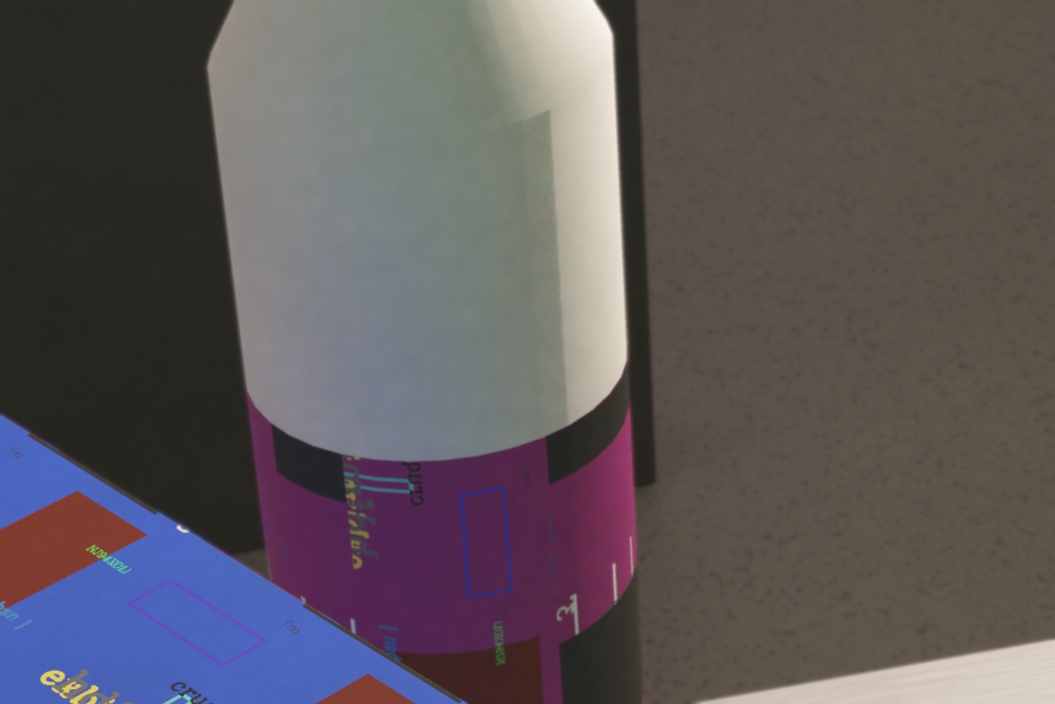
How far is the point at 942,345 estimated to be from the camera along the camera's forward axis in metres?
2.240

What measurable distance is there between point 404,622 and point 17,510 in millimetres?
161

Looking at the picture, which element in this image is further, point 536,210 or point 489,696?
point 489,696

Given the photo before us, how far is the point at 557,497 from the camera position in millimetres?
672

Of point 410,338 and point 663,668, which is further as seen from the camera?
point 663,668

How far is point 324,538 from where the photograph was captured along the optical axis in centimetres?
67.7

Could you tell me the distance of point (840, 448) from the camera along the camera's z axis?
6.977 ft

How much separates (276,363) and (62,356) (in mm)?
1312

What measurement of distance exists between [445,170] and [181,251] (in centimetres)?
132.6

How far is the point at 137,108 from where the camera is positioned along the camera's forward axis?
1.876 m

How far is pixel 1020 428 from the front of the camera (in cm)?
213.6

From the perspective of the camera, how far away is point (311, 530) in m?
0.679

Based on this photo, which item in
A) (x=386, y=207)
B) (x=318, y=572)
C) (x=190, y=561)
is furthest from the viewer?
(x=318, y=572)

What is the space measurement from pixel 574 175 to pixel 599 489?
0.081 m

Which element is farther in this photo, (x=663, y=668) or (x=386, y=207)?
(x=663, y=668)

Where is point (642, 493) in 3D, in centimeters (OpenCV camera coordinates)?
(8.0, 9.8, 209.2)

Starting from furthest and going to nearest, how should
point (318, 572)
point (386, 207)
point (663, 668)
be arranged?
point (663, 668)
point (318, 572)
point (386, 207)

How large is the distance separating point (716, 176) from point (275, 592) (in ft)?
6.583

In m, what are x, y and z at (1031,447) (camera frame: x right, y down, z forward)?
(0.353, 0.067, 2.114)

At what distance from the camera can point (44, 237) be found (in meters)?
1.906

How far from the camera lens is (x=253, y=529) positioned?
6.712 feet

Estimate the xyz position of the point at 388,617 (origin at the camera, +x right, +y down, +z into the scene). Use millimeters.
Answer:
(-31, 60, 679)

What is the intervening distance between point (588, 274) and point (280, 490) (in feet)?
0.289
